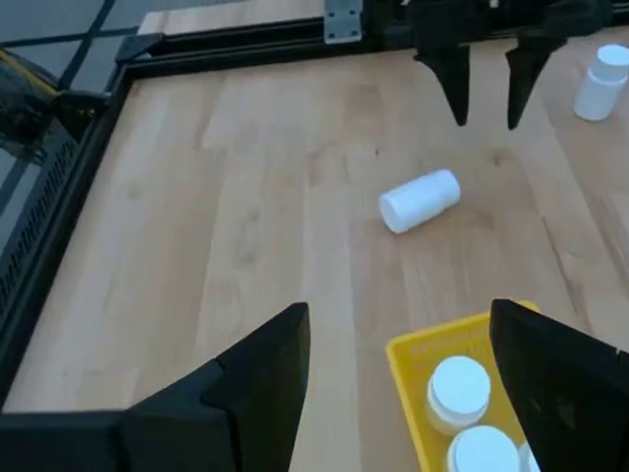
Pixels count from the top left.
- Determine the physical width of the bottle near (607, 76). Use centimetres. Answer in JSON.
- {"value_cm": 4.1}
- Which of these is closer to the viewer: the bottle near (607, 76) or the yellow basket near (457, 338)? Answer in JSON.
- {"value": "yellow basket"}
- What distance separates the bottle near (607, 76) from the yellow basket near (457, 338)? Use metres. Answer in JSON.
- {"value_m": 0.327}
